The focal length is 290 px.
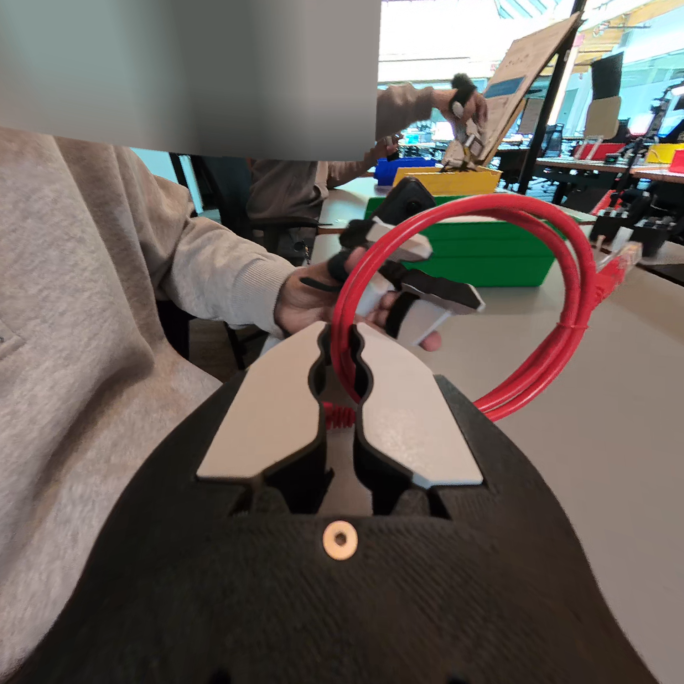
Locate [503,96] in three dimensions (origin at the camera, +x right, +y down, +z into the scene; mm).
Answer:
(579, -879, 1027)

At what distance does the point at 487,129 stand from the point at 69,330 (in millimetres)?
1349

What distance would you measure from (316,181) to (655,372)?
1065 mm

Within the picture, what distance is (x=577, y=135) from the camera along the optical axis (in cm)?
439.9

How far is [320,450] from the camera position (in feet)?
0.245

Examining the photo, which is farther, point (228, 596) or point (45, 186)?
point (45, 186)

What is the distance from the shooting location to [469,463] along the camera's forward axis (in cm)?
6.8

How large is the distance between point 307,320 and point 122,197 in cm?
19.3

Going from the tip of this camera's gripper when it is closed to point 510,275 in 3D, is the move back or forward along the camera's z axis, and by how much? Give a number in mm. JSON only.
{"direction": "forward", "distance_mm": 293}

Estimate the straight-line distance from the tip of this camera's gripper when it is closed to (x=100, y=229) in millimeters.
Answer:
247

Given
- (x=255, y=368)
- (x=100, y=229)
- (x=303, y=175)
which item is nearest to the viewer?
(x=255, y=368)

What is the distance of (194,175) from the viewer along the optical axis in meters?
3.173

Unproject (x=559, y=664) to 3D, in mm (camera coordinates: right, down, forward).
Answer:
(29, 43, 38)

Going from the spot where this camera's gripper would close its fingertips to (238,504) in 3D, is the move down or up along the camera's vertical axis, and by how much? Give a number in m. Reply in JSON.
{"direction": "down", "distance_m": 0.041}

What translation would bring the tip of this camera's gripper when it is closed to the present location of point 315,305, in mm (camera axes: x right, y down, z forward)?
(-25, -28, 128)

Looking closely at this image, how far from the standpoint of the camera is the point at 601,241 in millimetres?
587

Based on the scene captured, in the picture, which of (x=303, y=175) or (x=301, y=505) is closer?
(x=301, y=505)

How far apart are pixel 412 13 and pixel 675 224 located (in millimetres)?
6459

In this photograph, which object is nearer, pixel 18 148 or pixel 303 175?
pixel 18 148

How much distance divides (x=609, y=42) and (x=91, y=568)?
7773 millimetres

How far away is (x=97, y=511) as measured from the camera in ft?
0.563

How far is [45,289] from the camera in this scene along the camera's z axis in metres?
0.179

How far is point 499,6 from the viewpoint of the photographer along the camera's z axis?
4413 mm

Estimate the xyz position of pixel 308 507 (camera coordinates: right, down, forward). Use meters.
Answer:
(-0.022, 0.110, 0.190)

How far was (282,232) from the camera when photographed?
1.044 metres

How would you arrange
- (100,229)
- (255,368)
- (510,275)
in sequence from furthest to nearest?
1. (510,275)
2. (100,229)
3. (255,368)

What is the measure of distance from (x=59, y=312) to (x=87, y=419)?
76 mm
